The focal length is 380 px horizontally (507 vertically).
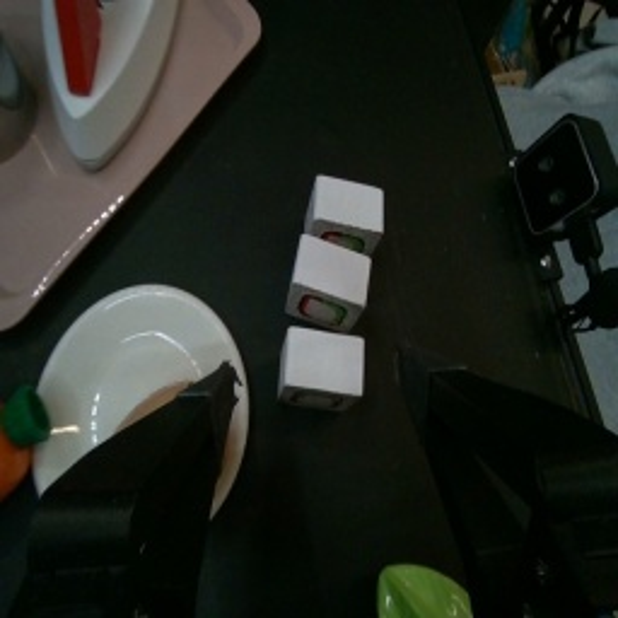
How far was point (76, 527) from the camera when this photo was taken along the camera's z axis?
69mm

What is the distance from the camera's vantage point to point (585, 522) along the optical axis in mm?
72

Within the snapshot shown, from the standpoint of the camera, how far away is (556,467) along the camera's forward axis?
7.3 centimetres

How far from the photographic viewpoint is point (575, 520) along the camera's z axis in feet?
0.236

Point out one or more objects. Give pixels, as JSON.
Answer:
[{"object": "white plate", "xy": [117, 377]}]

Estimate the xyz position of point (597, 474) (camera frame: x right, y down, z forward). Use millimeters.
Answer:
(56, 24, 72)

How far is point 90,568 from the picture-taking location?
6.8 centimetres

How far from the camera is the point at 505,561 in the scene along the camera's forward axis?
0.100m

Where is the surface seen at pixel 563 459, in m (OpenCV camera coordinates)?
(0.049, 0.022, 0.073)

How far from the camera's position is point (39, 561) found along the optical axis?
6.8 centimetres

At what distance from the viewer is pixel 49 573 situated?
2.69 inches
